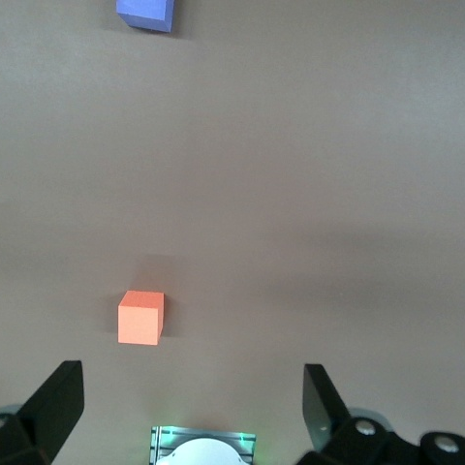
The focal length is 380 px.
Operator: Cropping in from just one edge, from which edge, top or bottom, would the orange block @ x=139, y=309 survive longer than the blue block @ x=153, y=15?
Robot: Top
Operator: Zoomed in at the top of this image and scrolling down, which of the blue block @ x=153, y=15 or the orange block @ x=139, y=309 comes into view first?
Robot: The blue block
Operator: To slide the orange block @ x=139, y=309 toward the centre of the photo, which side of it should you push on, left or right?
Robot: Left
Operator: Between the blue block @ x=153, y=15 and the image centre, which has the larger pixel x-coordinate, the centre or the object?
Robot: The centre
